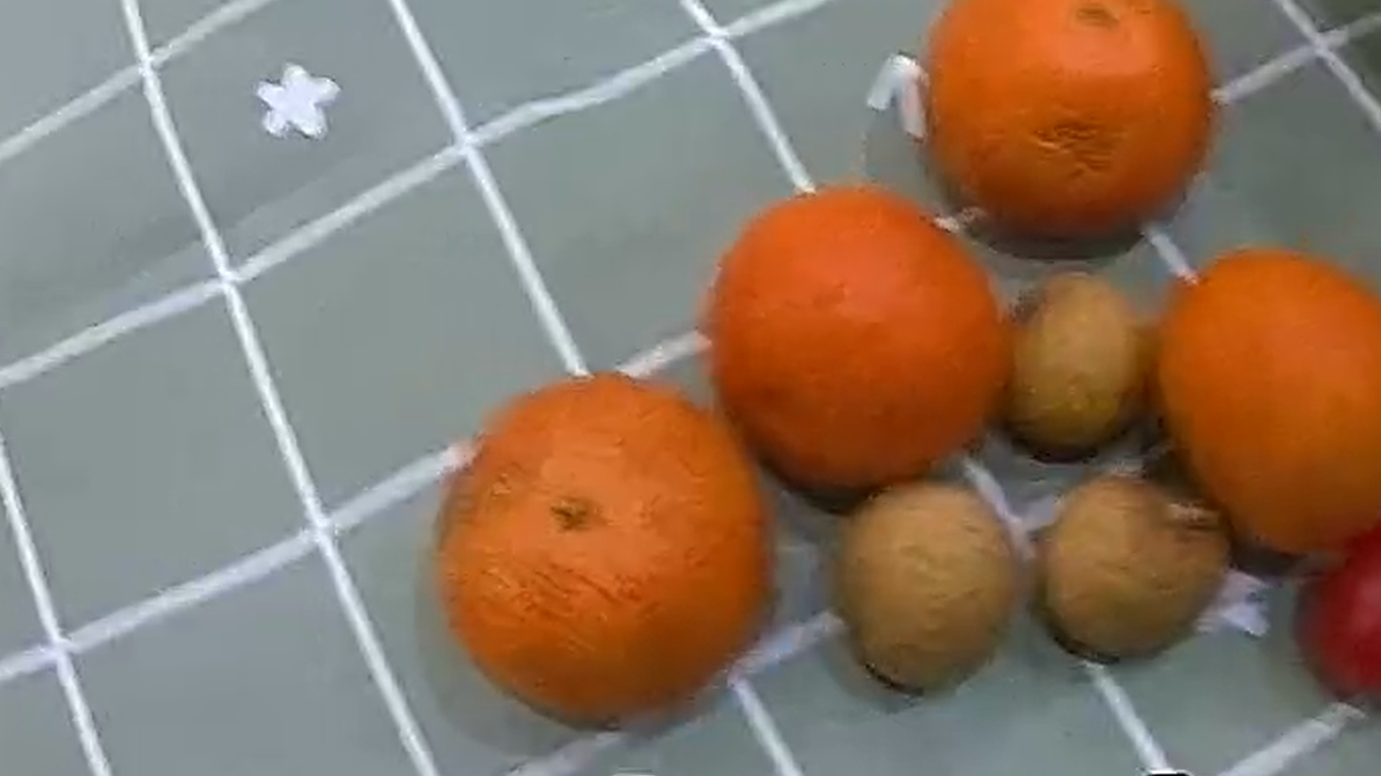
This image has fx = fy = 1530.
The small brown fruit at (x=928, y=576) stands 20 mm high.
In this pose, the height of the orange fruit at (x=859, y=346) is 36 mm.
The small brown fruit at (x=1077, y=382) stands 20 mm high.
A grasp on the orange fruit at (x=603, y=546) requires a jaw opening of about 44 mm.
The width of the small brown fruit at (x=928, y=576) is 25 mm.
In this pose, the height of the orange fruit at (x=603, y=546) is 35 mm.
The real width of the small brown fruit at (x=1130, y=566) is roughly 25 mm.
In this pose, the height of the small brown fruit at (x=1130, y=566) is 21 mm.
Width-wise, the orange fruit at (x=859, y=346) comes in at 40 mm.
